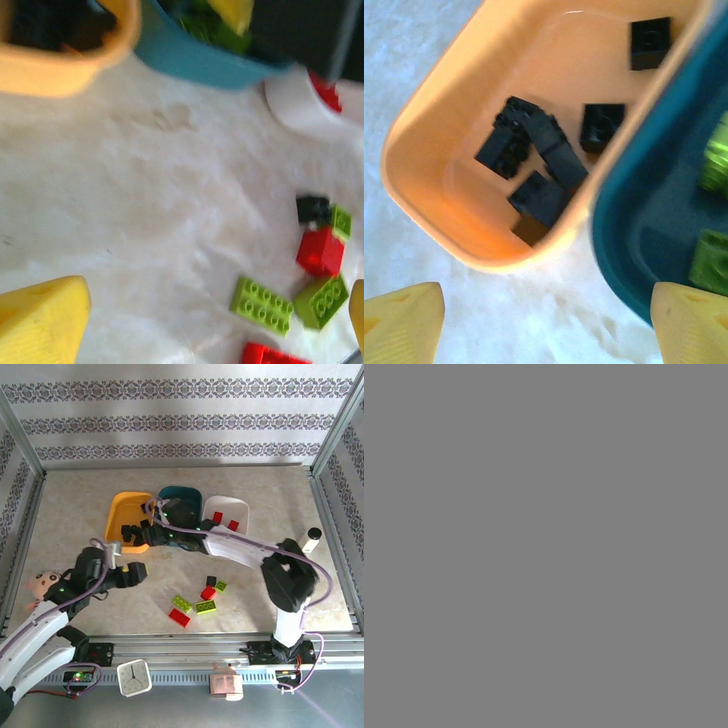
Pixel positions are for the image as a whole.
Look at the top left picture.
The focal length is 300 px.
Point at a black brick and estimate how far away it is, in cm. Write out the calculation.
Pixel: (312, 208)
Edges: (297, 212), (331, 208)
Span in the image = √((331 - 297)² + (212 - 208)²) = 34 px
Real span ≈ 3.8 cm
Depth = focal length × real span / span in the image = 300 × 3.8 / 34 = 33.5 cm
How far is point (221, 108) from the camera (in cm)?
30.1
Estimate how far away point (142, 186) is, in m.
0.232
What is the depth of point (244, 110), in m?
0.320
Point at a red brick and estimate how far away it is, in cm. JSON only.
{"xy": [319, 252], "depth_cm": 29.9}
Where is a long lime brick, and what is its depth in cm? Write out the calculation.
Pixel: (261, 305)
Edges: (255, 321), (270, 291)
Span in the image = √((270 - 255)² + (321 - 291)²) = 34 px
Real span ≈ 2.8 cm
Depth = focal length × real span / span in the image = 300 × 2.8 / 34 = 24.7 cm
